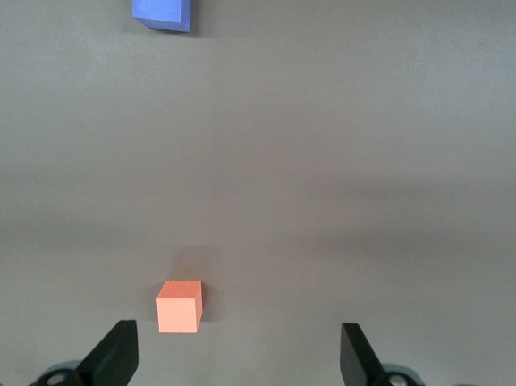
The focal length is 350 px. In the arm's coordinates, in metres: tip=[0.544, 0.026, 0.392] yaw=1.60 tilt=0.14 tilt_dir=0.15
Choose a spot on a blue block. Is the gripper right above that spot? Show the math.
Blue block: at (158, 7)
Where the gripper would land: (250, 177)
Error right in the image ≈ -0.107 m
Error up in the image ≈ 0.226 m
Image right, in the arm's axes = (cos(yaw), sin(yaw)) = (cos(1.60), sin(1.60)) = (-0.029, 1.000)
Image up, in the arm's axes = (-sin(yaw), cos(yaw)) = (-1.000, -0.029)
Move = error right × image right + error up × image up = -0.107 × (-0.029, 1.000) + 0.226 × (-1.000, -0.029) = (-0.223, -0.114) m
New position = tip + move = (0.544, 0.026) + (-0.223, -0.114) = (0.321, -0.088) m
Distance to move = √((-0.223)² + (-0.114)²) = 0.250 m
Lined up (within 0.02 m)? 0.250 ≥ 0.02, so no
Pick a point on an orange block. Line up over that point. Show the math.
Orange block: at (180, 308)
Where the gripper would land: (250, 177)
Error right in the image ≈ -0.116 m
Error up in the image ≈ -0.197 m
Image right, in the arm's axes = (cos(yaw), sin(yaw)) = (cos(1.60), sin(1.60)) = (-0.029, 1.000)
Image up, in the arm's axes = (-sin(yaw), cos(yaw)) = (-1.000, -0.029)
Move = error right × image right + error up × image up = -0.116 × (-0.029, 1.000) + (-0.197) × (-1.000, -0.029) = (0.200, -0.110) m
New position = tip + move = (0.544, 0.026) + (0.200, -0.110) = (0.744, -0.084) m
Distance to move = √(0.200² + (-0.110)²) = 0.228 m
Lined up before moving (within 0.02 m)? 0.228 ≥ 0.02, so no
